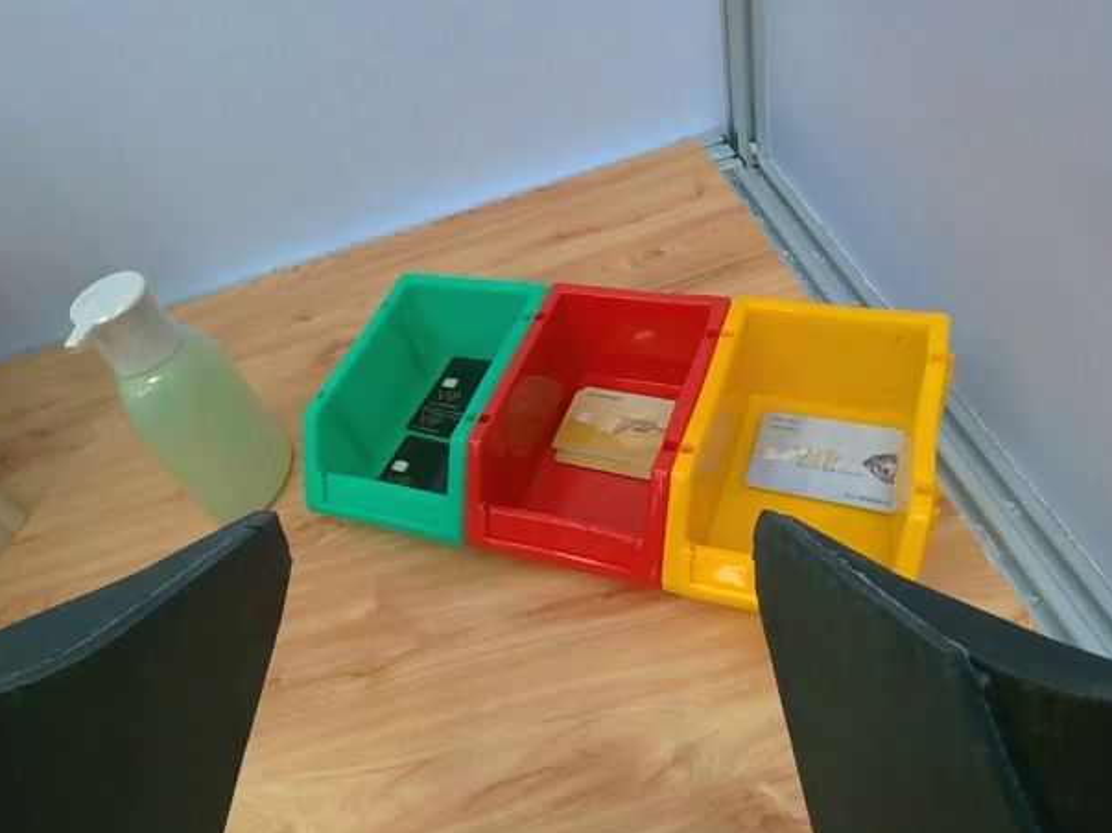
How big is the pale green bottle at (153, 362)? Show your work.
True size ≈ 18.5 cm
Edges: (87, 286), (274, 500)
Size in pixels = √((274 - 87)² + (500 - 286)²) = 284 px
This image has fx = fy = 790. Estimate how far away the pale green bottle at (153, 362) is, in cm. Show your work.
Depth = focal length · true size / size in pixels = 790 · 18.5 / 284 = 51.5 cm
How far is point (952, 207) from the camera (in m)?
0.466
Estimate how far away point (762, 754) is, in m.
0.385
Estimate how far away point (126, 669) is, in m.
0.089
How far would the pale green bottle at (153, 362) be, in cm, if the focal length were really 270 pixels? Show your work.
Depth = focal length · true size / size in pixels = 270 · 18.5 / 284 = 17.6 cm
